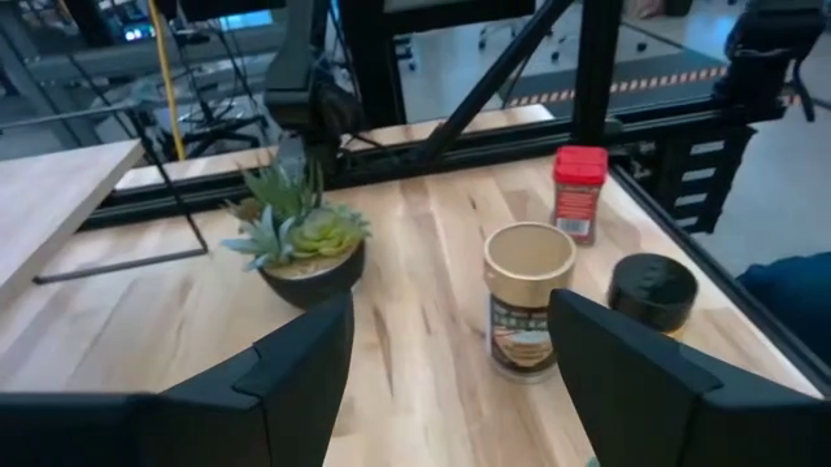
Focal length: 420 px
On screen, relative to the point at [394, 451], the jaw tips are higher.
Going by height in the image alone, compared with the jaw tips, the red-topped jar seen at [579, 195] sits higher.
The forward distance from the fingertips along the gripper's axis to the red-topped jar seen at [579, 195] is 29.0 centimeters.
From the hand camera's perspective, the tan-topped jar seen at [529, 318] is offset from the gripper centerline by 8.6 centimeters down.
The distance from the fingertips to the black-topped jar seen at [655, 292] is 17.0 centimeters.
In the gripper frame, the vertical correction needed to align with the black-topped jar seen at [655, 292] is 5.2 centimeters down.
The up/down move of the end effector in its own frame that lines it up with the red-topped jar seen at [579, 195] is 4.2 centimeters down.
